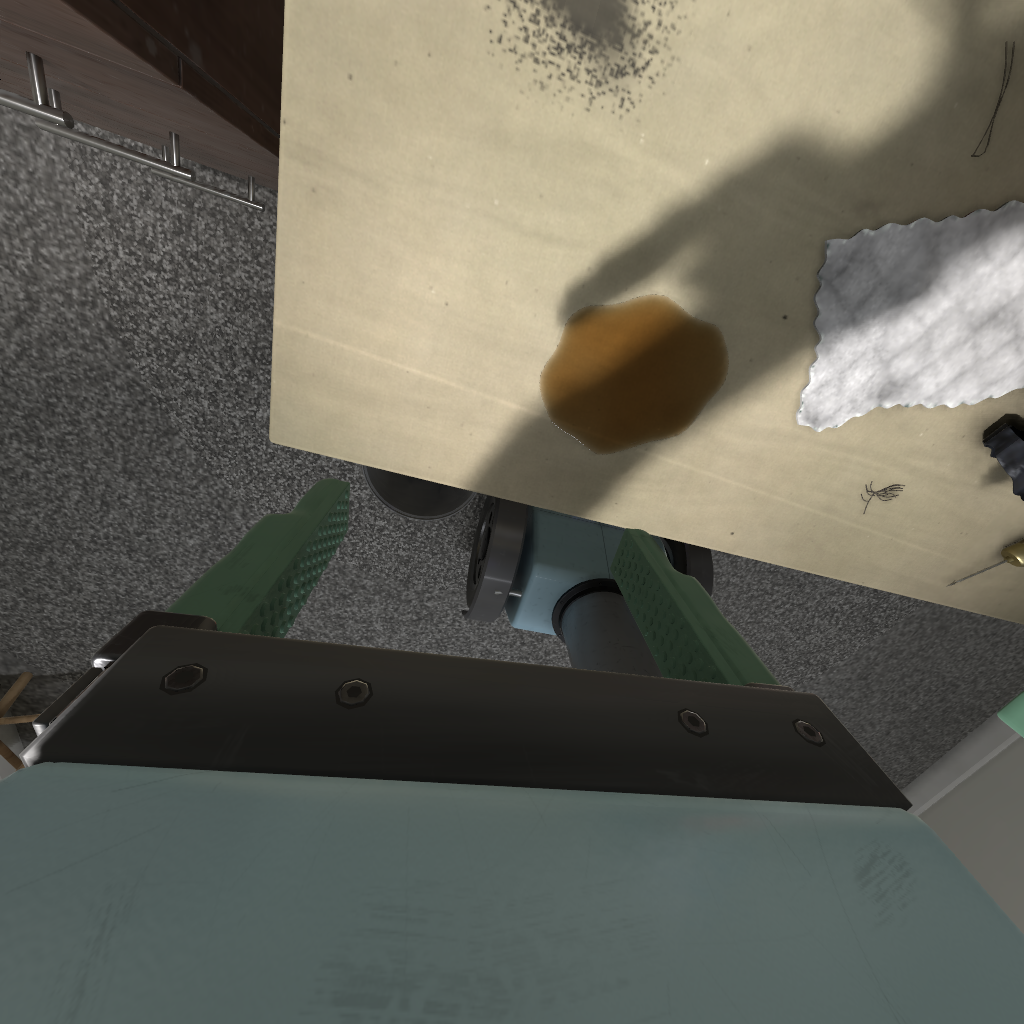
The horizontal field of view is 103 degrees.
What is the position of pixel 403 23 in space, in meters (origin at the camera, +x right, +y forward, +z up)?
(-0.054, 0.202, 0.244)

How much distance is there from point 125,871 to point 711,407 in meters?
0.341

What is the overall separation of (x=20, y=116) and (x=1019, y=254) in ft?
4.695

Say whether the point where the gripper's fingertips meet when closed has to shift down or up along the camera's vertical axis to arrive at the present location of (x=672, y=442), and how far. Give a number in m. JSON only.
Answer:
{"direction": "up", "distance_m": 0.060}

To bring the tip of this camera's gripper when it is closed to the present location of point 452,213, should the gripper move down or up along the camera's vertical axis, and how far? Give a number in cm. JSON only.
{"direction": "up", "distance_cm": 18.2}

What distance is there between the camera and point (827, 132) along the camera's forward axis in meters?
0.232

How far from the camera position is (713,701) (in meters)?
0.067

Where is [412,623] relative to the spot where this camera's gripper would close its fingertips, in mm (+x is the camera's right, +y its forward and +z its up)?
(-322, 1187, -363)

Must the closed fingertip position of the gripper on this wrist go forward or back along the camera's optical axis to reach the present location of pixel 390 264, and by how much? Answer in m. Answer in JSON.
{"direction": "forward", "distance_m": 0.095}

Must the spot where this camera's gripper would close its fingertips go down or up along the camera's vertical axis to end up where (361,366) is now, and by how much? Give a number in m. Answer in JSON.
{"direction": "up", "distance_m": 0.104}

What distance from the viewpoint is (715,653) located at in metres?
0.099

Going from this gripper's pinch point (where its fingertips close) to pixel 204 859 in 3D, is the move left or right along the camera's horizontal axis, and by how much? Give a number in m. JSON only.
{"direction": "left", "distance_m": 0.019}

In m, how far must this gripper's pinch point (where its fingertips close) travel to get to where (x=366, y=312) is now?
0.191

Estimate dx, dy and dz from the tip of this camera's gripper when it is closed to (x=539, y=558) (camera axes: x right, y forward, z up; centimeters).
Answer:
(6.6, 69.1, -9.1)

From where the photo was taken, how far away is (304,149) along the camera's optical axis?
221 millimetres

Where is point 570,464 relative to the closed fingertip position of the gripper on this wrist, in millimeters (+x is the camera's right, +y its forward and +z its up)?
(54, 163, 43)

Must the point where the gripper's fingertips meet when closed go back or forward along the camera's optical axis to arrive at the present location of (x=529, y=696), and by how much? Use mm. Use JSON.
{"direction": "back", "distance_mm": 92}

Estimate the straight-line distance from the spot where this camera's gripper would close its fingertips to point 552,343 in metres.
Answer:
0.175

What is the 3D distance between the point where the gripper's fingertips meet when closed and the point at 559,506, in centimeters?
18.5

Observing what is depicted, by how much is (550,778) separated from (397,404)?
0.897ft
